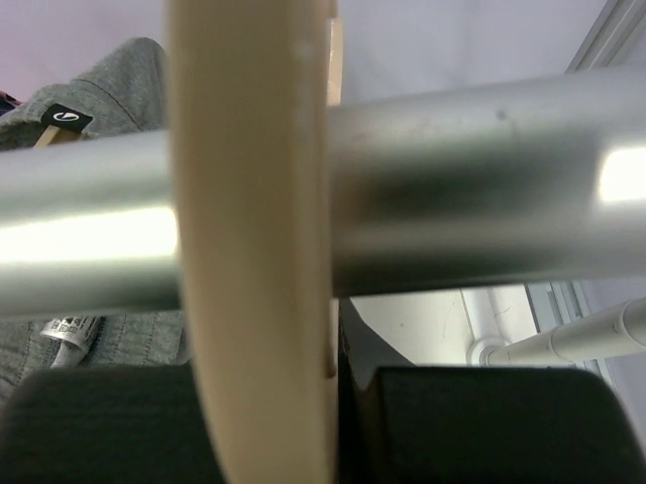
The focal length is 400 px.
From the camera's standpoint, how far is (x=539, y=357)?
27.7 centimetres

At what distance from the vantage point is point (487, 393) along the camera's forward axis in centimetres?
3.3

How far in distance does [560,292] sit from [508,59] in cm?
29.1

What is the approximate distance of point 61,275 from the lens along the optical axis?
60 mm

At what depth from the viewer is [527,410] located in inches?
1.26

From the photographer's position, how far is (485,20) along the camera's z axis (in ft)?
1.189

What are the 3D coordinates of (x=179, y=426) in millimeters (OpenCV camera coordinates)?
(-12, 14, 31)

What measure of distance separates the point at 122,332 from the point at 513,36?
42.5cm

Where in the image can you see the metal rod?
[485, 182]

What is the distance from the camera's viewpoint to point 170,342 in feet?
0.725

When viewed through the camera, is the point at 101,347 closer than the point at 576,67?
Yes

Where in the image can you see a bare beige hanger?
(252, 252)

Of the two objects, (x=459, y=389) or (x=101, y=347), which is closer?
(x=459, y=389)

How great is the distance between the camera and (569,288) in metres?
0.501

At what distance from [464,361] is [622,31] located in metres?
0.378

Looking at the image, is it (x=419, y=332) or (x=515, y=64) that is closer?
(x=515, y=64)

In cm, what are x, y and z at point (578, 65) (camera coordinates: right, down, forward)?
(27.4, -19.7, 42.5)

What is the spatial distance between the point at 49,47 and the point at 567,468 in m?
0.469

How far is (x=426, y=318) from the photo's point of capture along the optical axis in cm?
49.8
